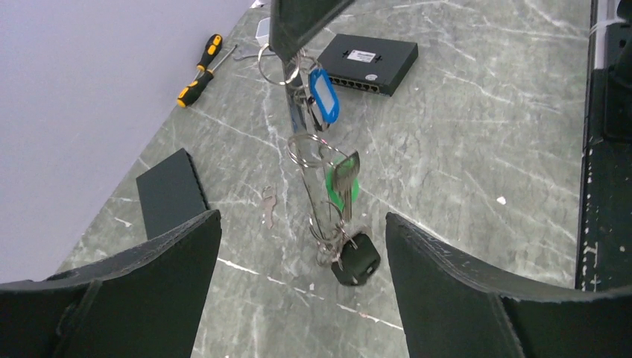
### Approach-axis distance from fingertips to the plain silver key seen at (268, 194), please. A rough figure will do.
~21 cm

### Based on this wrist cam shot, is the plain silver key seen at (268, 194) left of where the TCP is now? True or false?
True

